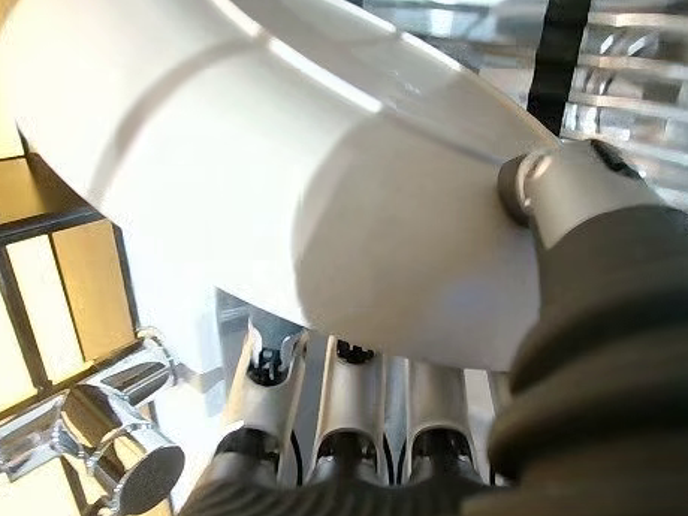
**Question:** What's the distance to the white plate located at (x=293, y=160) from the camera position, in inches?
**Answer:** around 3.4in

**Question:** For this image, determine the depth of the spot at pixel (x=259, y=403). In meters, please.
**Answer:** around 0.105m

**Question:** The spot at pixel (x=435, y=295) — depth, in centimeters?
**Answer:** around 8.9cm

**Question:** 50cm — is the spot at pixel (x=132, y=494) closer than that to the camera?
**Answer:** yes

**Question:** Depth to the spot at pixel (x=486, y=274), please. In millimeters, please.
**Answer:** around 90mm

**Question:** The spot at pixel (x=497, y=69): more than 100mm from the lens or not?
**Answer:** yes

